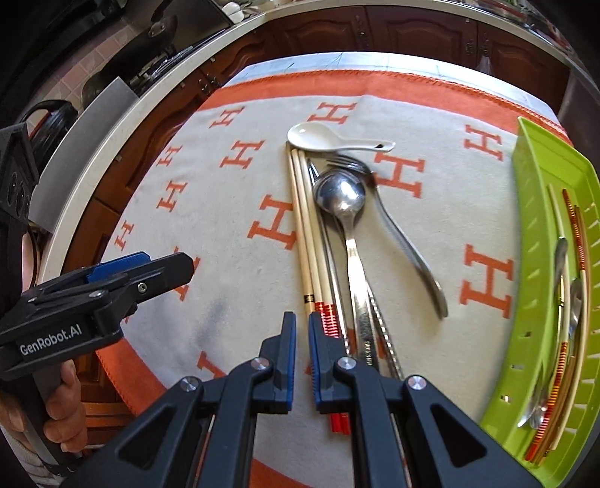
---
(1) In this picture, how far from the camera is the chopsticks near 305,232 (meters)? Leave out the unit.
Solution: 0.173
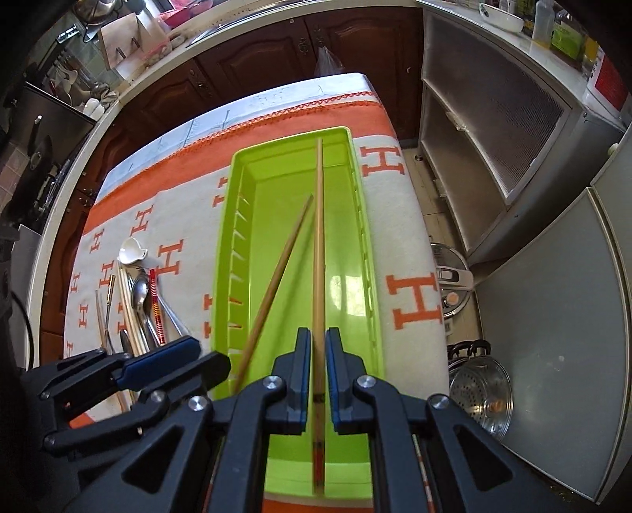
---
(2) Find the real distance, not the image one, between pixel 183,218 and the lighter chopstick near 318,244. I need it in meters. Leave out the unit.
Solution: 0.224
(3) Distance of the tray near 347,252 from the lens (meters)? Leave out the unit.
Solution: 0.204
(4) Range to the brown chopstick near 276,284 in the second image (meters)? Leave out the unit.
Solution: 0.205
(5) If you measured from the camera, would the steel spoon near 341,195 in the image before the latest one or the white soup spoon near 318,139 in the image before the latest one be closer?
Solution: steel spoon
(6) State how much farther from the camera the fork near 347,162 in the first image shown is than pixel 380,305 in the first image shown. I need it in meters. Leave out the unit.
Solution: 0.044
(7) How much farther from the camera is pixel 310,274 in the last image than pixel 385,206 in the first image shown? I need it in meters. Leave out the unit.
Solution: 0.041
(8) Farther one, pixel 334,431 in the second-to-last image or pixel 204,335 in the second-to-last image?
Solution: pixel 204,335 in the second-to-last image
